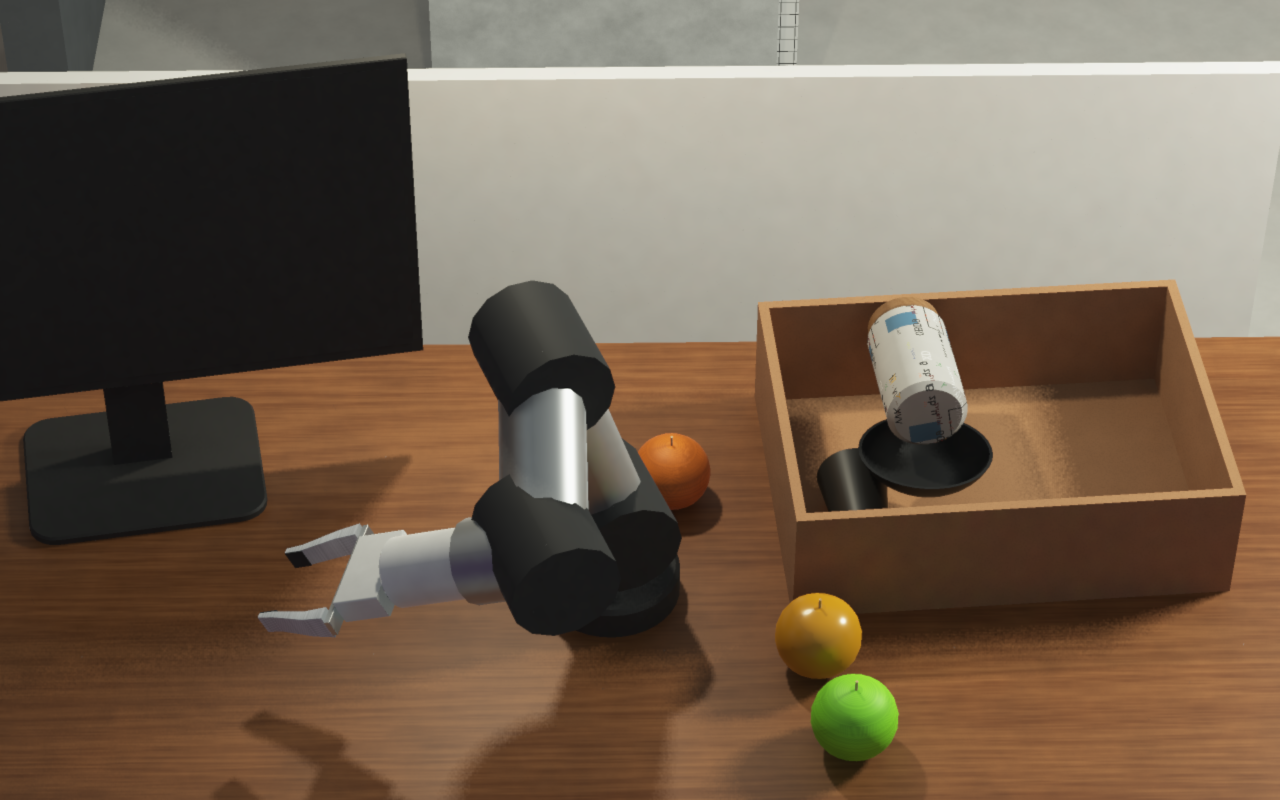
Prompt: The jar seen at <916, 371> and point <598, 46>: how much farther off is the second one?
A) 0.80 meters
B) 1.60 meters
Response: B) 1.60 meters

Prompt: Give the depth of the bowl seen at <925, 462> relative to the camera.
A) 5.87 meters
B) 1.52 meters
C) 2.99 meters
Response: C) 2.99 meters

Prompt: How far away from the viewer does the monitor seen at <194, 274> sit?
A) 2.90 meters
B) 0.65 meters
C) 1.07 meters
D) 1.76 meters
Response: A) 2.90 meters

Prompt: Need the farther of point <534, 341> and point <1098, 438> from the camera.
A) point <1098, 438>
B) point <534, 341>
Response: A) point <1098, 438>

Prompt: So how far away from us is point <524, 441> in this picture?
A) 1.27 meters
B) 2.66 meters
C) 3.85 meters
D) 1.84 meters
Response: B) 2.66 meters

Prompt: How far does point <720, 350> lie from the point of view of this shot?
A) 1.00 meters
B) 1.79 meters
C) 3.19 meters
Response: C) 3.19 meters

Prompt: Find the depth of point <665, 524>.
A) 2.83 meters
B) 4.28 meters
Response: A) 2.83 meters

